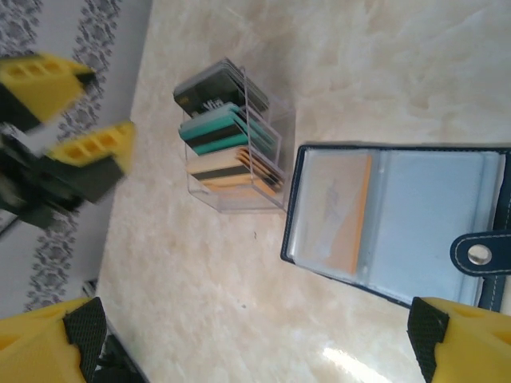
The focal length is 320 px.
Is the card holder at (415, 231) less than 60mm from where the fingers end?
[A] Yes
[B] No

[B] No

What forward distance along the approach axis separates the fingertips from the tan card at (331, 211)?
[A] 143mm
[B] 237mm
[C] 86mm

[A] 143mm

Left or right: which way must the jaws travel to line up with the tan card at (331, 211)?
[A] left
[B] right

[B] right

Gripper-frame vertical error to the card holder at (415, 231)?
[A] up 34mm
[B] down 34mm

[B] down 34mm

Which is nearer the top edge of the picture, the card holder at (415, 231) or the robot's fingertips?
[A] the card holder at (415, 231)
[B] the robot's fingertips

[A] the card holder at (415, 231)

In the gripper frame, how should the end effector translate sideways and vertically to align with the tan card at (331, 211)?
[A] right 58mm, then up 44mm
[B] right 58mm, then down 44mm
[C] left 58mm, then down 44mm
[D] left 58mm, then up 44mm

[B] right 58mm, then down 44mm

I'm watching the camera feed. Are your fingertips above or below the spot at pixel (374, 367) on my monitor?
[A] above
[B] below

[A] above

